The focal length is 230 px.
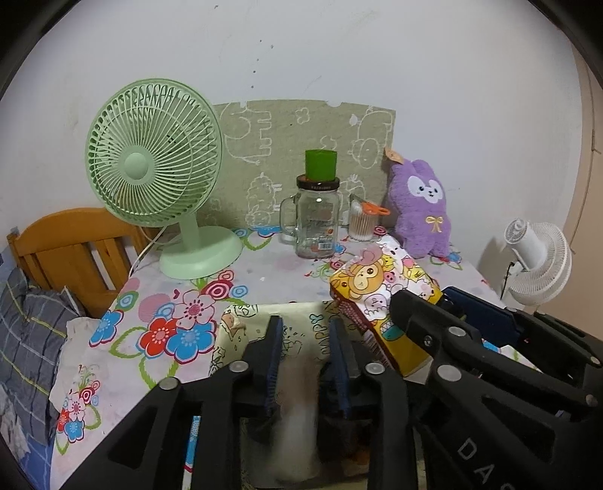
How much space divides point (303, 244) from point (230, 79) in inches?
14.44

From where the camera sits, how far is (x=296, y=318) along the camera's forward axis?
0.19 meters

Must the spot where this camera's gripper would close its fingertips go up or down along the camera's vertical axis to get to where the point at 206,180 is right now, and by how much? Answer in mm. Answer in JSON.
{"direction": "up", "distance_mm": 144}

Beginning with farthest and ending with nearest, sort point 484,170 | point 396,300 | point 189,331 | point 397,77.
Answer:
1. point 484,170
2. point 397,77
3. point 189,331
4. point 396,300

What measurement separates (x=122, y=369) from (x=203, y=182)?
27.1cm

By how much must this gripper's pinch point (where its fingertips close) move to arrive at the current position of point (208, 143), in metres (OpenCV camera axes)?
(-0.116, -0.182, 0.108)

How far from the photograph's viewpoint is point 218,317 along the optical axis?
0.30 metres

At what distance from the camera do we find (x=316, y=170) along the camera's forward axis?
341 millimetres

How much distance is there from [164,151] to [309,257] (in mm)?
292

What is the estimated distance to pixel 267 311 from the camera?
18.2 centimetres

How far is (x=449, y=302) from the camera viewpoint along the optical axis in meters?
0.11

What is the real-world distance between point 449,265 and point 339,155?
12.70 inches

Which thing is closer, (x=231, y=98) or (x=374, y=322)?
(x=374, y=322)

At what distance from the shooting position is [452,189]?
504 millimetres

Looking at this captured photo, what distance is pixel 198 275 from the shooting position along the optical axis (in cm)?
36.6

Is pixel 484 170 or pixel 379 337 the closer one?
pixel 379 337

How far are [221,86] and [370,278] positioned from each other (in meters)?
0.46

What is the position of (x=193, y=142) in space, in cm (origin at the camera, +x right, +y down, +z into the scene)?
(-13.2, -14.4, 22.6)

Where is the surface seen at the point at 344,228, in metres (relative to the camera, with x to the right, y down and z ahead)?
(0.091, -0.079, 0.518)

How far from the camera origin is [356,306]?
0.401 ft

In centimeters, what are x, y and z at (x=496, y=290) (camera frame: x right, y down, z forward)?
(66.3, 9.4, 59.1)

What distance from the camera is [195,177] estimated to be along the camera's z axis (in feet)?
0.84

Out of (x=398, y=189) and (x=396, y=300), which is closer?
(x=396, y=300)

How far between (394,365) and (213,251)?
1.210 feet

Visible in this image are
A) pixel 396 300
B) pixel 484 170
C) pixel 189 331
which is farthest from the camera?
pixel 484 170

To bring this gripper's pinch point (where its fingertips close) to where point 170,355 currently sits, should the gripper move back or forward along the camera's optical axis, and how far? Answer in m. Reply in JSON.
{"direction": "forward", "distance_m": 0.109}

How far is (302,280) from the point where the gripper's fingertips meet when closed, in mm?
240
